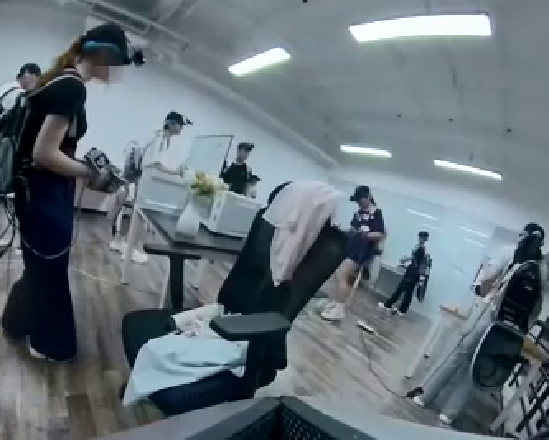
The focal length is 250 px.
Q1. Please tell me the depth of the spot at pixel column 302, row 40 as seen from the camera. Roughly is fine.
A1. I'd say 3.7 meters.

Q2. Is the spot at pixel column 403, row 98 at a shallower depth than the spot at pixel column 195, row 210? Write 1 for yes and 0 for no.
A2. 0

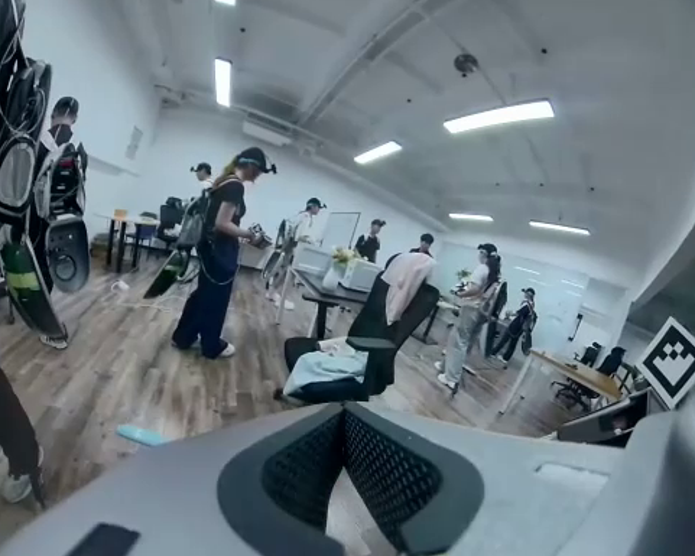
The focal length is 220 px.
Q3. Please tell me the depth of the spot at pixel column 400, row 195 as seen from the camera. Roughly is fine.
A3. I'd say 5.5 meters.

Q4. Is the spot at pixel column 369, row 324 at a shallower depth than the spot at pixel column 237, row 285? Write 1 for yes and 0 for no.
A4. 1

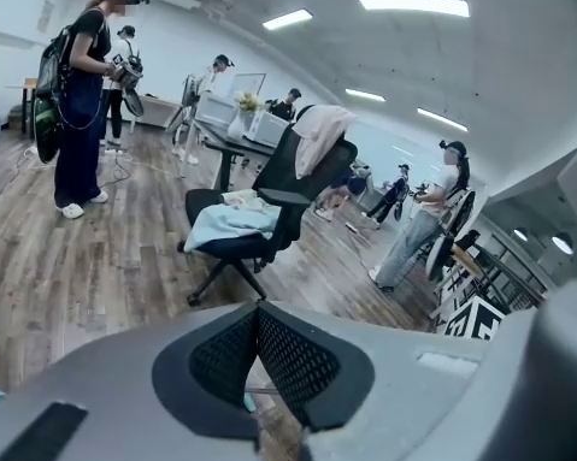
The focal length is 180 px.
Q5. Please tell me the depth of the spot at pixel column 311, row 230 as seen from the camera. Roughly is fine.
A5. I'd say 2.4 meters.

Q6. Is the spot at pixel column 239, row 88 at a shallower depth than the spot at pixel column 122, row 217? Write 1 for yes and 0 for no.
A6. 0

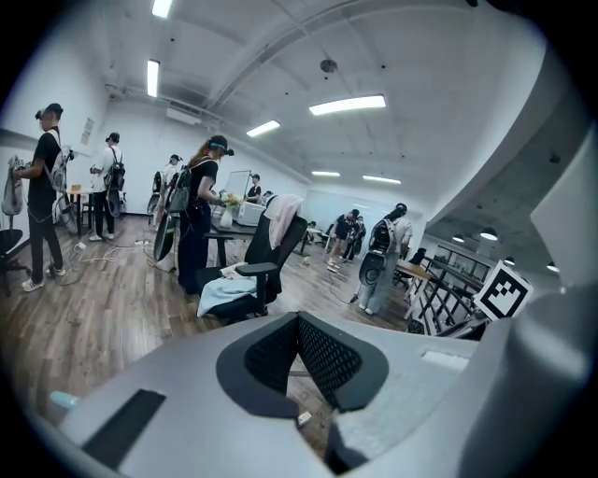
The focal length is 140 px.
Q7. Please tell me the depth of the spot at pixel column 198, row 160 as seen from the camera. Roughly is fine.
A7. I'd say 1.0 meters.

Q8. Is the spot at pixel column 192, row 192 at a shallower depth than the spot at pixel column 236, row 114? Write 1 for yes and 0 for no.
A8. 1

